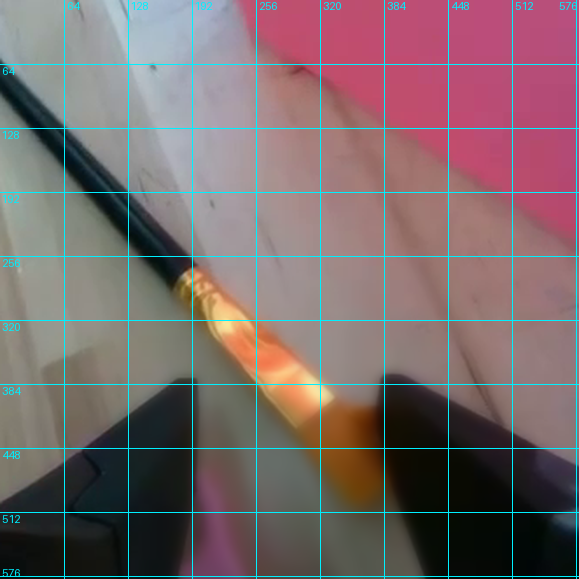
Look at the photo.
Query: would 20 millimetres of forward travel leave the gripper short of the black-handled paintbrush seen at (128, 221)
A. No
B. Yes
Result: B
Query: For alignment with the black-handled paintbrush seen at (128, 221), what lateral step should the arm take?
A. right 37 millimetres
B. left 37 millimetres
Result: B
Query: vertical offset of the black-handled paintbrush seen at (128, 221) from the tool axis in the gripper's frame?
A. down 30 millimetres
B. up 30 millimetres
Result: B
